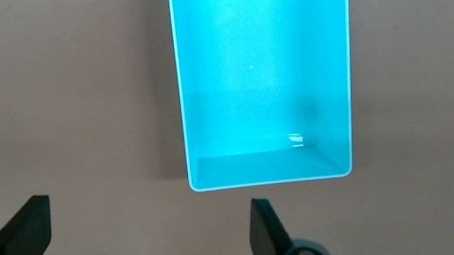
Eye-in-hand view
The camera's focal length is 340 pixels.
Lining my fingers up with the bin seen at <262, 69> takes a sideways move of 0.160 metres right.
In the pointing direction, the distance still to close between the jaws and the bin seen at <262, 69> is 0.414 metres.
